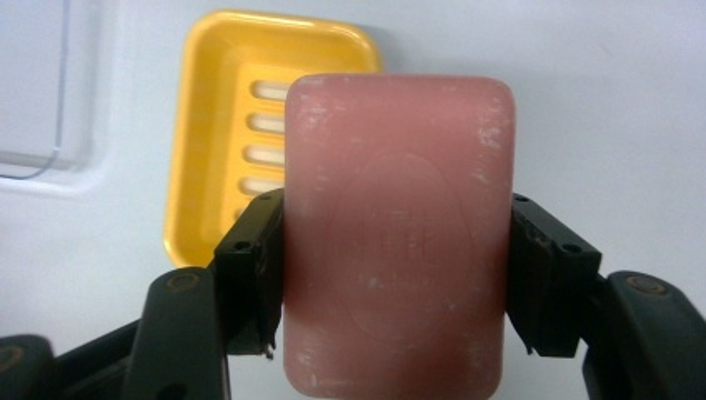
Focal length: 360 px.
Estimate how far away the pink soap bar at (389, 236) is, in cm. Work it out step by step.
Physical span ≈ 4.5 cm
Edge pixels: (286, 236), (509, 237)
Apparent span = √((509 - 286)² + (237 - 236)²) = 223 px
Depth = focal length × physical span / apparent span = 360 × 4.5 / 223 = 7.3 cm
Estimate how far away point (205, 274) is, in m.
0.06
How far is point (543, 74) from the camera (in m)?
0.20
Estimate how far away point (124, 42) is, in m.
0.21
